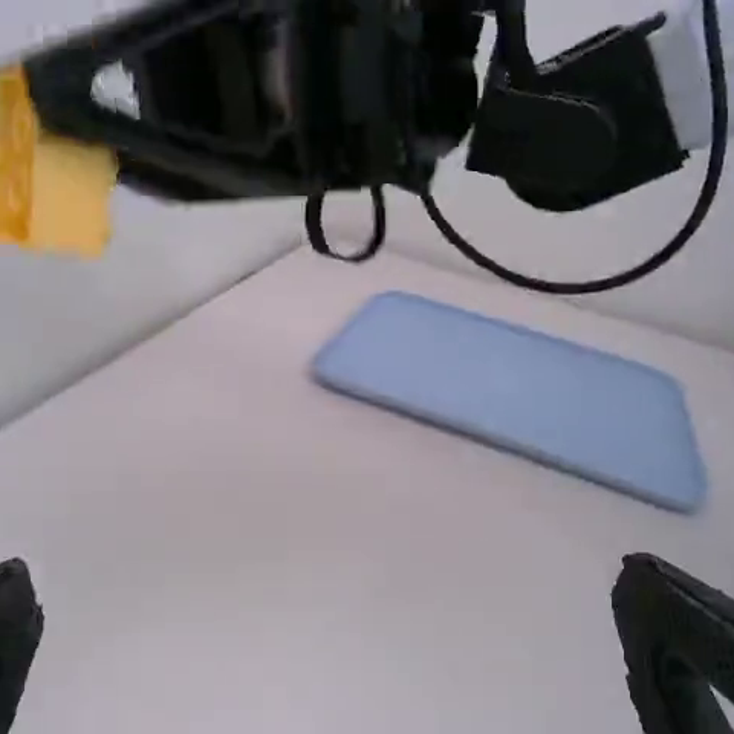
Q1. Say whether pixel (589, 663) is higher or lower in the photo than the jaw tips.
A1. lower

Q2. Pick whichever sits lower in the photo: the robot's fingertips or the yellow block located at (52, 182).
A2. the robot's fingertips

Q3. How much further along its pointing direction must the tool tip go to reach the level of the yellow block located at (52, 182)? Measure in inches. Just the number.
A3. 3.4

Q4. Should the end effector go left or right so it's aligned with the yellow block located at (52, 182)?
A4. left

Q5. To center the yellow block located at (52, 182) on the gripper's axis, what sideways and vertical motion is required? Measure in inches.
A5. 2.7 left, 2.0 up

